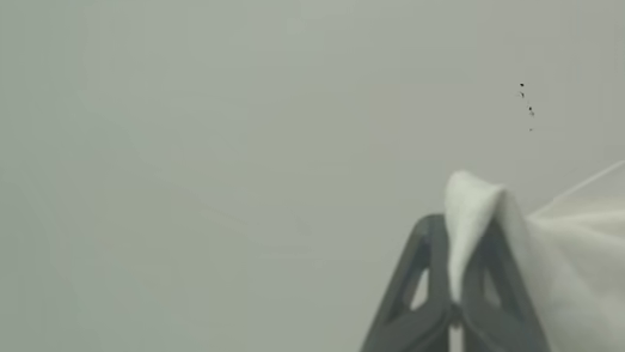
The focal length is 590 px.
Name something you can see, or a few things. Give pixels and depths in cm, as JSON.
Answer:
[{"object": "plain pale wall", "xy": [71, 17], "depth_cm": 61.5}]

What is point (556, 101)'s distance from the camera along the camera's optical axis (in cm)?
52.2

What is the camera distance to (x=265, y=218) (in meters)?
0.580

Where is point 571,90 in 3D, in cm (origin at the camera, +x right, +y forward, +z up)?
(24.2, 51.9, 8.3)

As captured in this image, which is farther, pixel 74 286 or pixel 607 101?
pixel 74 286

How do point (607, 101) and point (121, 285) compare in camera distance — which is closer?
point (607, 101)

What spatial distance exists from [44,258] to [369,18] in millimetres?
370

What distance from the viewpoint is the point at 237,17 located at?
58.9 centimetres

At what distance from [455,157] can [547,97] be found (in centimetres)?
10.6

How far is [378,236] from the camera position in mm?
554

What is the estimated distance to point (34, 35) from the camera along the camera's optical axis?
0.608 m

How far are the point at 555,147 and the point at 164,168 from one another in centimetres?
36.7

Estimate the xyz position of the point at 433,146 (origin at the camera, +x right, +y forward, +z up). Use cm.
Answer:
(11.3, 54.8, 2.9)

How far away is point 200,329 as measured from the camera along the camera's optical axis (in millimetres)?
583

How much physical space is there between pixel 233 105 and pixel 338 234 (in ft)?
0.508

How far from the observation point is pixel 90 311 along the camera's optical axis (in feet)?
1.979

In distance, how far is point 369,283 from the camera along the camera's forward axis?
21.63 inches
